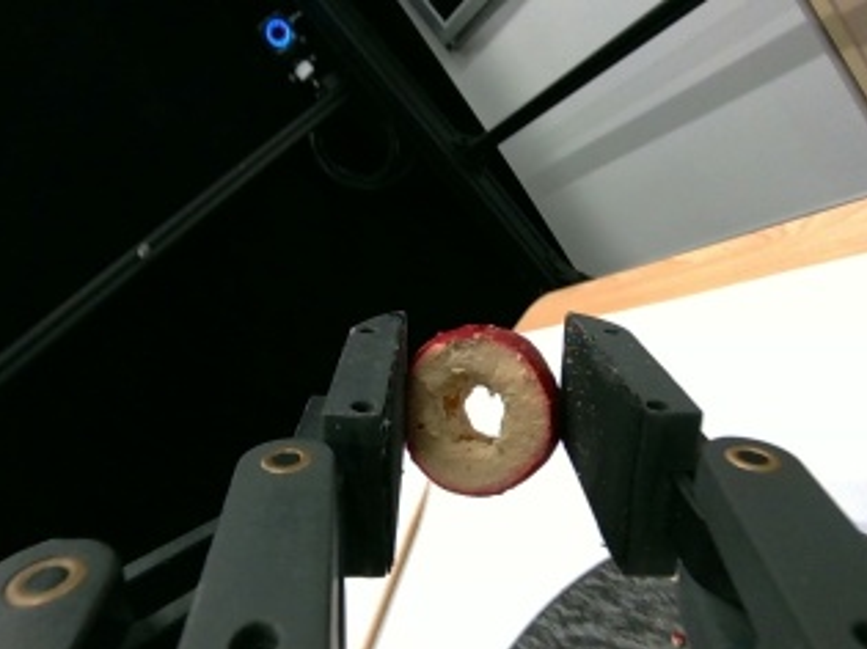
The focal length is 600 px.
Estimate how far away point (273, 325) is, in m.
1.367
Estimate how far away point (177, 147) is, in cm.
129.1
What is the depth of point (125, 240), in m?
1.206
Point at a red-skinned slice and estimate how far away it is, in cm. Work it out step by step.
Pixel: (474, 463)
Opposite edges: (483, 325), (483, 493)
Size in the image = 493 − 325 = 168 px
Actual size ≈ 3.1 cm
Depth = focal length × actual size ÷ size in the image = 600 × 3.1 ÷ 168 = 11.1 cm
